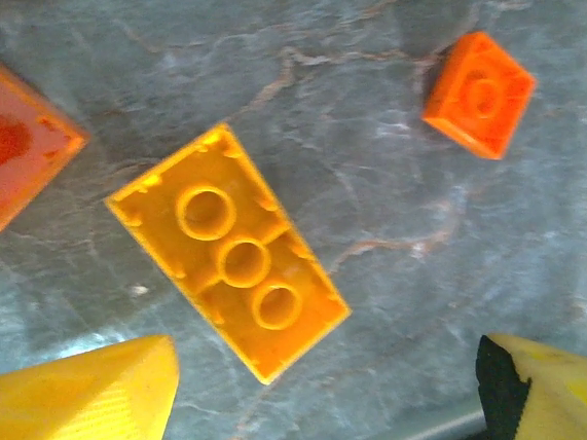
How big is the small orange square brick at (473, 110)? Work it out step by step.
Physical size: about 3.4 cm
Opposite edges: (458, 143), (503, 51)
Apparent size = sqrt((503 - 458)^2 + (143 - 51)^2) = 102 px
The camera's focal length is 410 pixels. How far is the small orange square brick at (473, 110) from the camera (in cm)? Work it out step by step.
Distance = focal length * physical size / apparent size = 410 * 3.4 / 102 = 13.7 cm
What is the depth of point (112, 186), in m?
0.11
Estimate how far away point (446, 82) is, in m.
0.13
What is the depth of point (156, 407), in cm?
8.7
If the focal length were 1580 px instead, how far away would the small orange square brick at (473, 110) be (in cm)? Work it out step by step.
Distance = focal length * physical size / apparent size = 1580 * 3.4 / 102 = 52.7 cm
